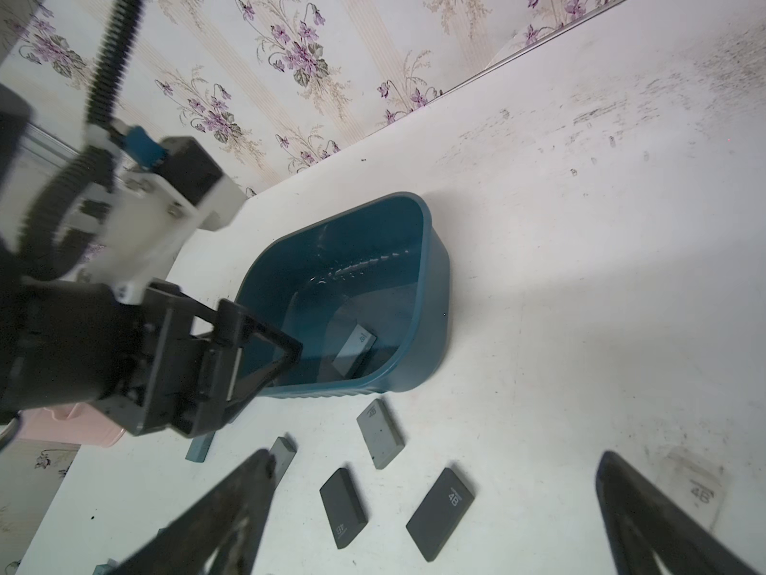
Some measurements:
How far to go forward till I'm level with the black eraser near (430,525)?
~6.2cm

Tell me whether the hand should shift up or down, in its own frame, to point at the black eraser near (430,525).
down

